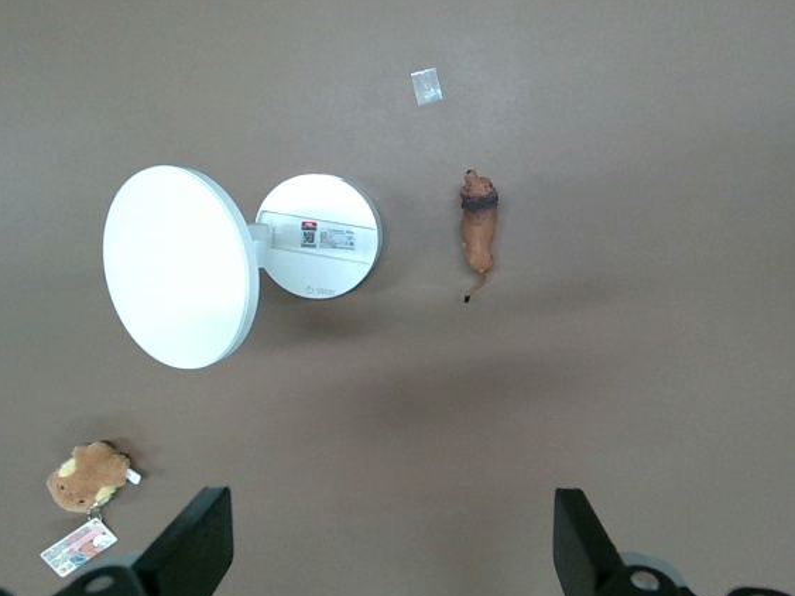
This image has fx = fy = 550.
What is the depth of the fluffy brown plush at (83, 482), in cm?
55.0
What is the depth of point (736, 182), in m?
0.52
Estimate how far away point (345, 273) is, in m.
0.52
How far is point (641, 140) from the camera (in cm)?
51.9
